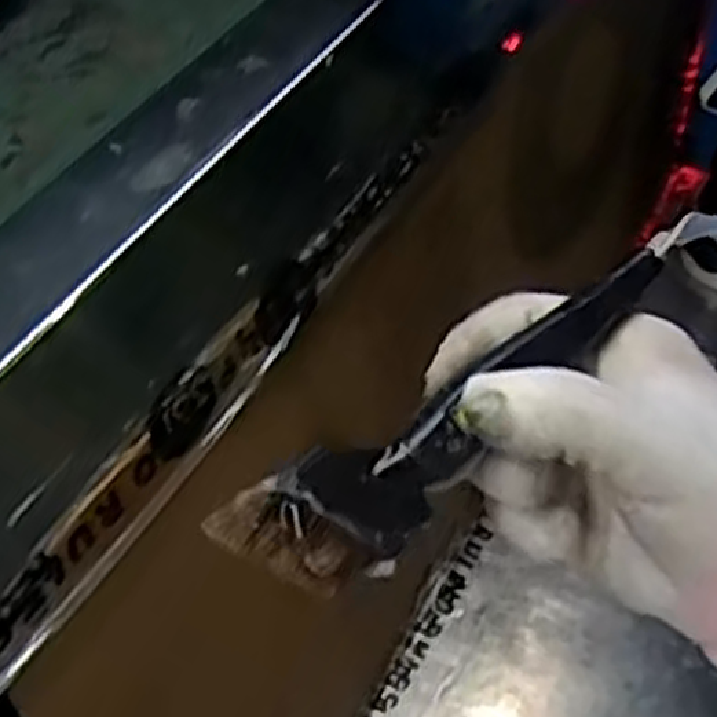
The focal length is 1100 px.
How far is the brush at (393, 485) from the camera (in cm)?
29.9
